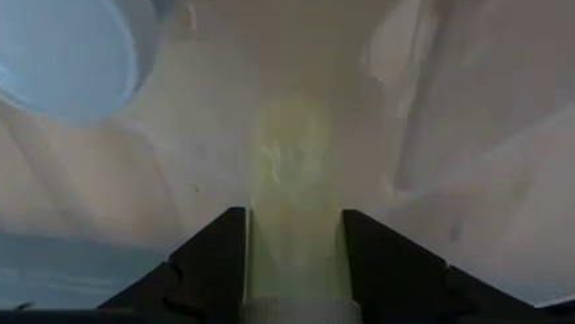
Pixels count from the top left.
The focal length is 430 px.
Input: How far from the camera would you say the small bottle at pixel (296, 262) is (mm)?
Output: About 88 millimeters
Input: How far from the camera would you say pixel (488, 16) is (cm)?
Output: About 10.8 centimeters
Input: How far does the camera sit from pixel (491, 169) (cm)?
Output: About 14.7 centimeters
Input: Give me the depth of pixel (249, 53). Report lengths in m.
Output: About 0.123 meters
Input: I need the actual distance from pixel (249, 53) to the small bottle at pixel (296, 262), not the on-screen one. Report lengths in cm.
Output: About 6.4 centimeters
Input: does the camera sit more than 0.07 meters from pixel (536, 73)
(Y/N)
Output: Y
